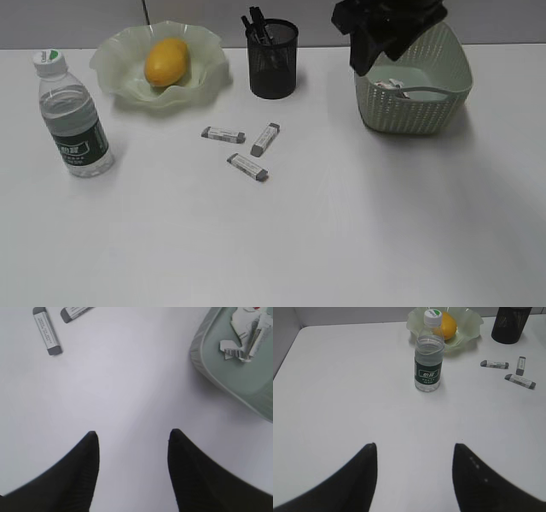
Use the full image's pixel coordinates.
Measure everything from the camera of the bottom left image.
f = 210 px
**Question:** Estimate the left/right move needed to align the gripper with the waste paper at pixel (243, 336).
**Answer:** 14.4 centimeters to the right

**Question:** Forward distance along the tool axis, fingertips to the waste paper at pixel (243, 336)?
**Answer:** ~18.1 centimeters

**Question:** Report the waste paper at pixel (243, 336)'s offset above or below the gripper's aim line in the gripper's frame.
**Answer:** 3.7 centimeters up

